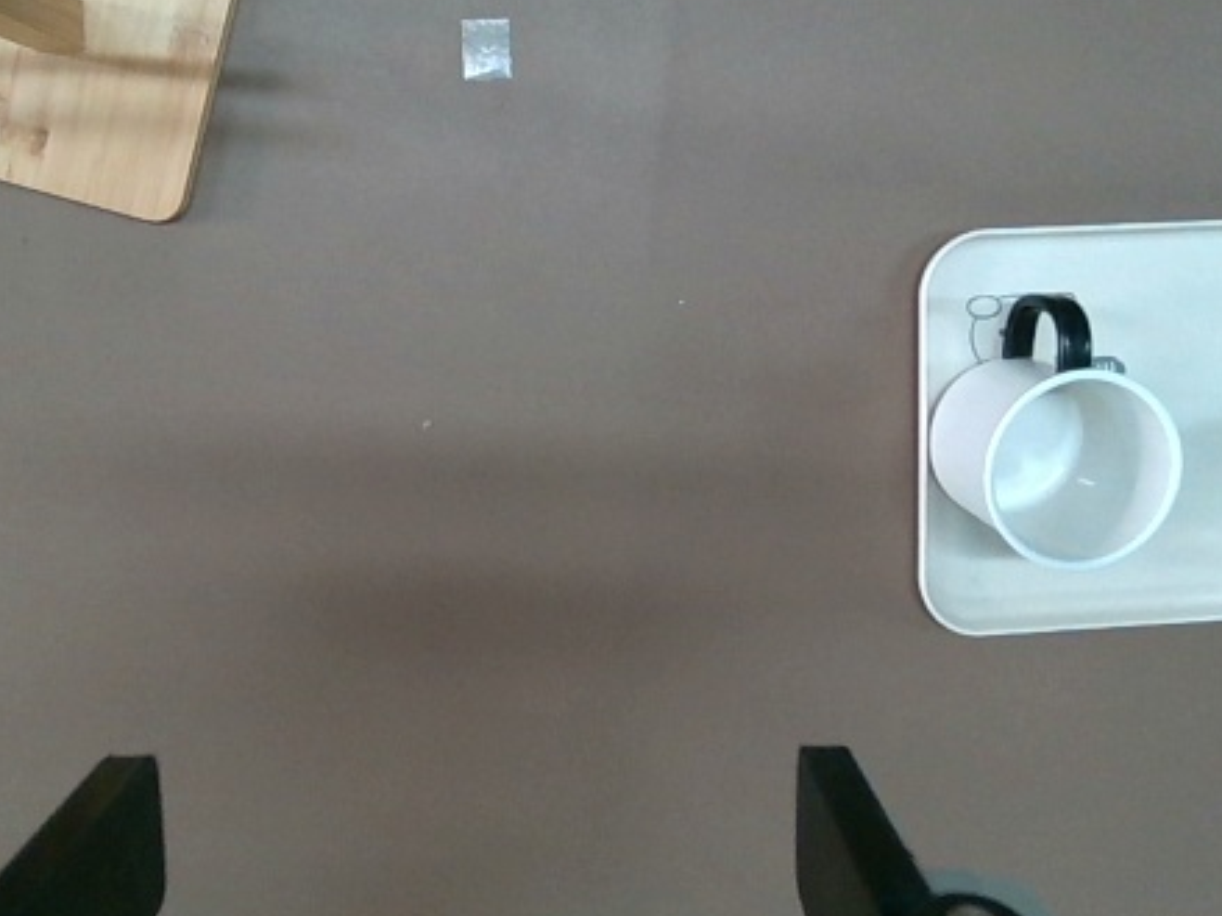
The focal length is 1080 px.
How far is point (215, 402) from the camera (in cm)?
55.4
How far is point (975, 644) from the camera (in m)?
0.590
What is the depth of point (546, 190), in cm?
54.9
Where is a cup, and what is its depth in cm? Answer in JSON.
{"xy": [1061, 452], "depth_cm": 57.9}
